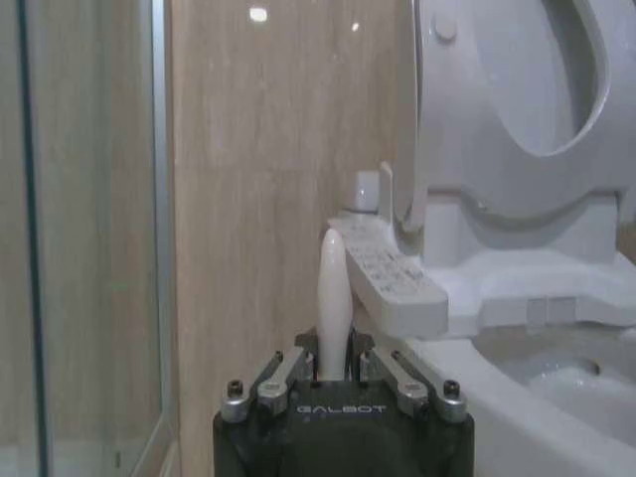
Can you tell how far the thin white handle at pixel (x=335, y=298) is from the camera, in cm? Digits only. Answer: 18.6
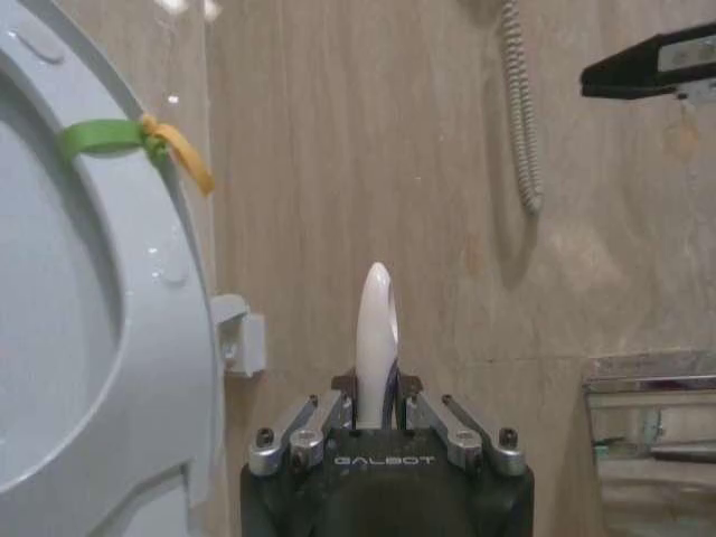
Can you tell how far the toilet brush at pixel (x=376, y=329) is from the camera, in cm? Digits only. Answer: 20.0
